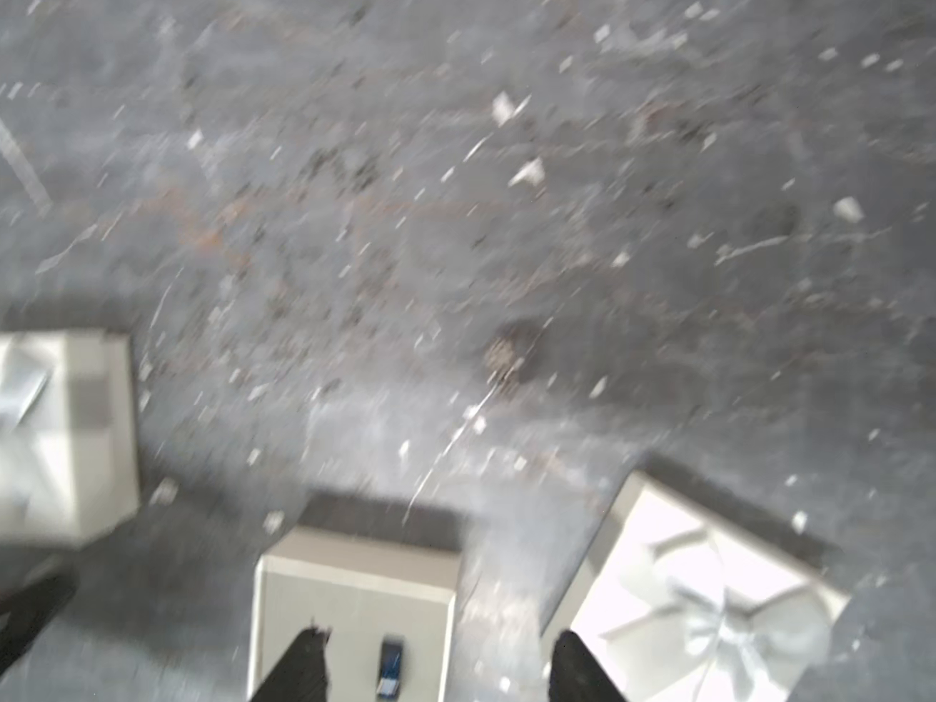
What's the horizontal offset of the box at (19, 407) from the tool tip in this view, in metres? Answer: 0.159 metres left.
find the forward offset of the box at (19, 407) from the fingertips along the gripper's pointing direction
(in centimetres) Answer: 9.0 centimetres.
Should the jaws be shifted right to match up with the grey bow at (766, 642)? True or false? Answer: True.
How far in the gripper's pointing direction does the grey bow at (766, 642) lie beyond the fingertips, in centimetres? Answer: 4.5 centimetres.
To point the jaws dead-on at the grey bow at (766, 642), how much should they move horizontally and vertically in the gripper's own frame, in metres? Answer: 0.107 metres right, 0.058 metres down.
